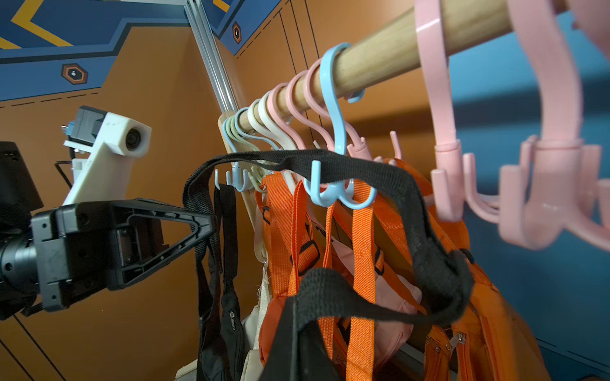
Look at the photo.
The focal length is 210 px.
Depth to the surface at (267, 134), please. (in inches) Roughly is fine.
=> roughly 12 in
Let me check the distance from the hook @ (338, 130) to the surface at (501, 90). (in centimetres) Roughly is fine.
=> roughly 23 cm
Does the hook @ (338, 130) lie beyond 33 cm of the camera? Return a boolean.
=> false
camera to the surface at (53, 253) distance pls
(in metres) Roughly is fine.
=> roughly 0.15 m
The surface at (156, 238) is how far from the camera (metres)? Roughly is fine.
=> roughly 0.20 m
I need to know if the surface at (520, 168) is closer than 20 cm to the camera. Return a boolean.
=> true
